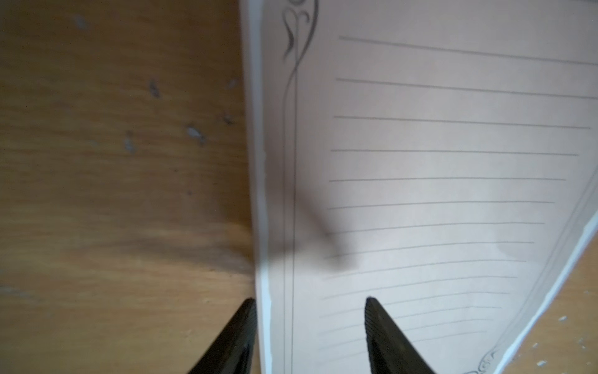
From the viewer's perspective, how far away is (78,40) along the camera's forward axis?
64 millimetres

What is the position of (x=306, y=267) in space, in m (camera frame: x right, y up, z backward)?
(0.000, -0.037, -0.106)

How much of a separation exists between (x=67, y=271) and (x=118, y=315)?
0.030m

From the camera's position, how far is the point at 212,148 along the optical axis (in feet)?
0.262

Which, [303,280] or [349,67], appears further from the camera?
[303,280]

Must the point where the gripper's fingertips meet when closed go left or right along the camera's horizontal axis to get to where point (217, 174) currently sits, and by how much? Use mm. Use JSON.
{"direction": "left", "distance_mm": 36}

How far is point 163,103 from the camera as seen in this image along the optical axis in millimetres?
72

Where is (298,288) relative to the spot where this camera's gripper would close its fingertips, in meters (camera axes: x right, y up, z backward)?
(-0.004, 0.001, -0.015)

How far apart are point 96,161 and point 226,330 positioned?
7.4 cm

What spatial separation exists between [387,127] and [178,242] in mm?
100

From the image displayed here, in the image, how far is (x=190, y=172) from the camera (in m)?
0.082

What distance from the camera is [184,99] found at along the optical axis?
0.238 ft

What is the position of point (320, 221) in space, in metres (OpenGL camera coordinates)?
(0.007, -0.014, -0.096)

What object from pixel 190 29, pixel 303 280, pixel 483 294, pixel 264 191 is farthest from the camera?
pixel 483 294

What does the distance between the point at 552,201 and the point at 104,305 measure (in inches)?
8.99

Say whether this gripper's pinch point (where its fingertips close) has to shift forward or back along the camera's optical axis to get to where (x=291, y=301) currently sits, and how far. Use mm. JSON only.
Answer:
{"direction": "forward", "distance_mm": 18}

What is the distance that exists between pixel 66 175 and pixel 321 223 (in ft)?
0.327

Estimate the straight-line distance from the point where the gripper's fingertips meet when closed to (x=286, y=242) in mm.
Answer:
29

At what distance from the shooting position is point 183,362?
122 mm

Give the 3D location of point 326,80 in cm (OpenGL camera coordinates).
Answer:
(0.7, 3.6, -7.4)

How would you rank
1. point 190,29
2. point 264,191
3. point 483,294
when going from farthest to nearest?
1. point 483,294
2. point 264,191
3. point 190,29

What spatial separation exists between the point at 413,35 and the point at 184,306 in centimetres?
14.9

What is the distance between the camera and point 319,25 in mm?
68

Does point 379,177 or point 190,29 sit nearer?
point 190,29

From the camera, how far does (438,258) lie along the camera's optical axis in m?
0.113

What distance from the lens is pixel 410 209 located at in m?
0.099
